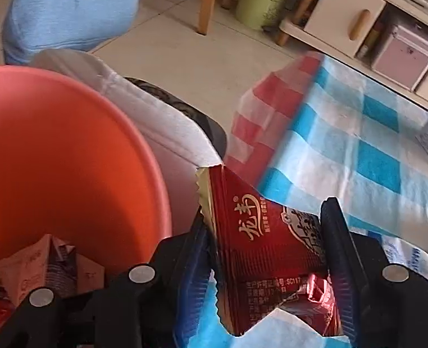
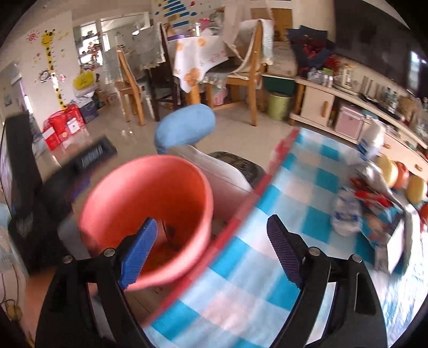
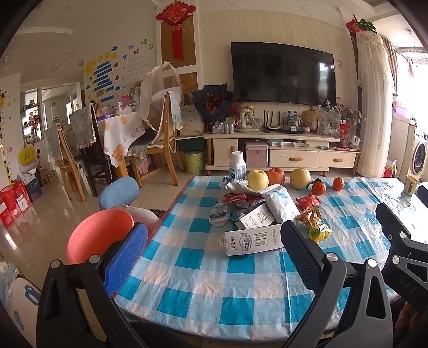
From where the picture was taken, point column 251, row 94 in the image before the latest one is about 45.3 in away.
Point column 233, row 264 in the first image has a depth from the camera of 4.1 in.
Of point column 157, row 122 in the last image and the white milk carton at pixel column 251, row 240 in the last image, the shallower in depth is the white milk carton at pixel column 251, row 240 in the last image.
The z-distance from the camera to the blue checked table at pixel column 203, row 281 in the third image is 10.8 in.
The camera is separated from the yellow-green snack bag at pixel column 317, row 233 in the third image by 12.8 in.
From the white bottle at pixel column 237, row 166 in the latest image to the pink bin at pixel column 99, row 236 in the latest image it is 19.8 in.
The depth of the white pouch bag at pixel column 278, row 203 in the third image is 15.3 in.
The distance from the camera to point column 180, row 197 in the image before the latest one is 11.7 in.
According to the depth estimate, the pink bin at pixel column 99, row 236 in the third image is 15.3 in from the camera.
